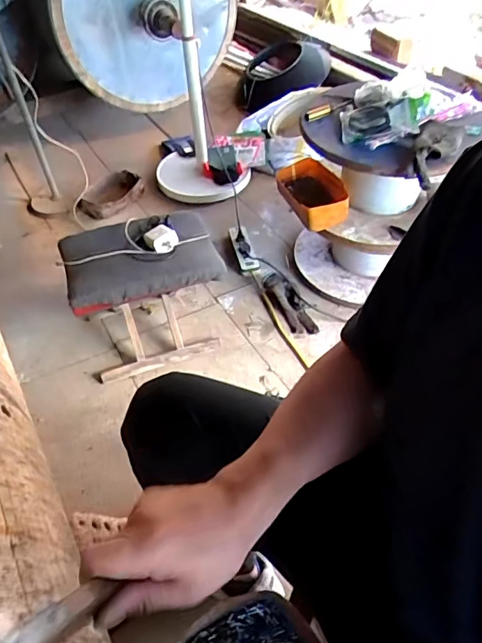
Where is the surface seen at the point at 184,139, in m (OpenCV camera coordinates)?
(-0.210, -0.673, 1.803)

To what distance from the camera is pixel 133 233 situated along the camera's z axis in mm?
1070

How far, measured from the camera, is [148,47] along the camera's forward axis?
1656 mm

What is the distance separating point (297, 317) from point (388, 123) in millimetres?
503

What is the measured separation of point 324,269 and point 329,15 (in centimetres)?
172.7

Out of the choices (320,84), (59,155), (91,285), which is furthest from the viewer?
(320,84)

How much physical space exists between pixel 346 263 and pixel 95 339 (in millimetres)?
716

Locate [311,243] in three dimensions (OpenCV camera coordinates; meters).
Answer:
(0.204, -0.226, 1.414)

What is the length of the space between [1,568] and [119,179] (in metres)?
1.479

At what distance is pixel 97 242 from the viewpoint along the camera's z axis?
109.8cm

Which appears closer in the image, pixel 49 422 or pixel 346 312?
pixel 49 422

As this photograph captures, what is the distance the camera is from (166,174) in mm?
1606

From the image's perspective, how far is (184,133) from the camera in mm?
1929

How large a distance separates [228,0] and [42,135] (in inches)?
33.17

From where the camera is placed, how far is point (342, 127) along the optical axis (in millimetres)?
1053

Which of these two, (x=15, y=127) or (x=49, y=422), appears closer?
(x=49, y=422)

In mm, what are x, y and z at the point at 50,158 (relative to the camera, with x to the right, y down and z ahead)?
(-652, -556, 1664)

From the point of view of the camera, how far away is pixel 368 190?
45.62 inches

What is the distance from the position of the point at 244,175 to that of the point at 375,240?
66.9 cm

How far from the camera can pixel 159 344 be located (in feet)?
3.989

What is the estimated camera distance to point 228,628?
0.461 meters

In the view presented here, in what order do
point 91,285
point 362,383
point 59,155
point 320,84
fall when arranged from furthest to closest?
1. point 320,84
2. point 59,155
3. point 91,285
4. point 362,383

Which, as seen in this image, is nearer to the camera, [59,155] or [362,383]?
[362,383]
